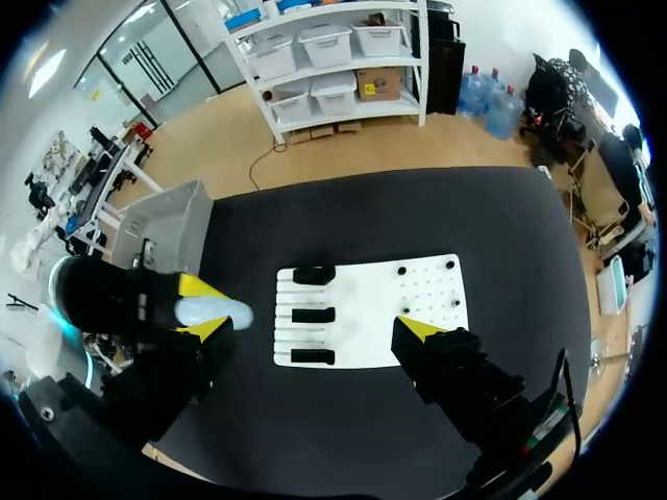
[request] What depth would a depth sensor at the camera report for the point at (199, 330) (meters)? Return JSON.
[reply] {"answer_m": 0.084}
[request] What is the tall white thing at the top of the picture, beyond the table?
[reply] A shelving unit
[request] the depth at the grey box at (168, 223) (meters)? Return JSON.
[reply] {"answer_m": 0.513}
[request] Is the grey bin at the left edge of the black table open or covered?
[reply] Open
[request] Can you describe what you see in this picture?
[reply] Two black grippers with yellow tips reach over a black table holding a white board with black pieces and pegs, the left one by a pale rounded object, with a grey bin beside the table and shelves of storage boxes behind.
